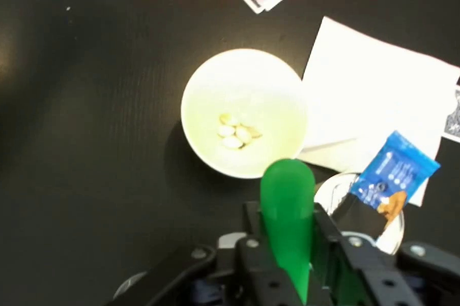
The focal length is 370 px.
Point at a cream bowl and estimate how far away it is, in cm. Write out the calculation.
Pixel: (245, 87)
Endpoints: (180, 113), (307, 113)
Span in pixels = 307 - 180 = 127 px
Real span ≈ 11.1 cm
Distance = focal length · real span / span in pixels = 370 · 11.1 / 127 = 32.3 cm
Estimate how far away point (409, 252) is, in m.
0.12
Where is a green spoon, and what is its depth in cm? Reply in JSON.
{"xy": [287, 188], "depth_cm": 14.7}
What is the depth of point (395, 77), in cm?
41.2
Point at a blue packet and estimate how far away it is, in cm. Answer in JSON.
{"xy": [396, 170], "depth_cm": 31.9}
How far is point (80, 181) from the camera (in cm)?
36.4
